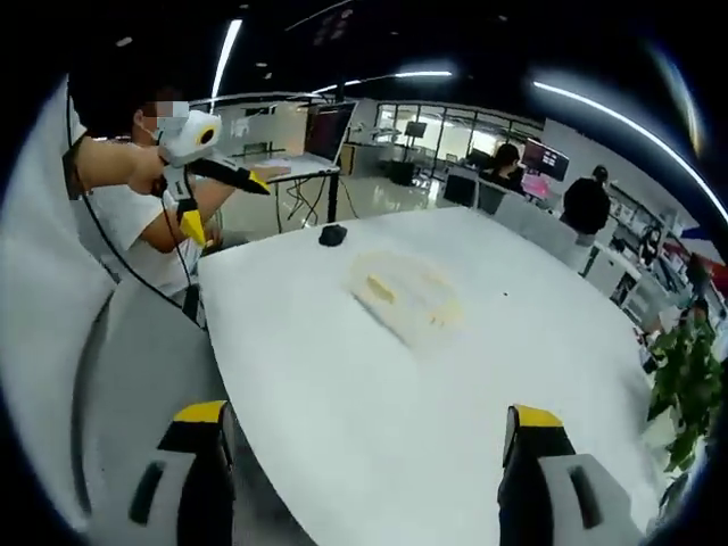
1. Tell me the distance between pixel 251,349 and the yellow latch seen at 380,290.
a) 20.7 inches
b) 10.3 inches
b
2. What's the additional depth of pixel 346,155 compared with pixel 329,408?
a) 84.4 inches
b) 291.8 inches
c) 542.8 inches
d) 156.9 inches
d
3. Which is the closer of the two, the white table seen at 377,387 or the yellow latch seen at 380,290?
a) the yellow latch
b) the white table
b
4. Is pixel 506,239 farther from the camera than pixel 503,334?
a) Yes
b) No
a
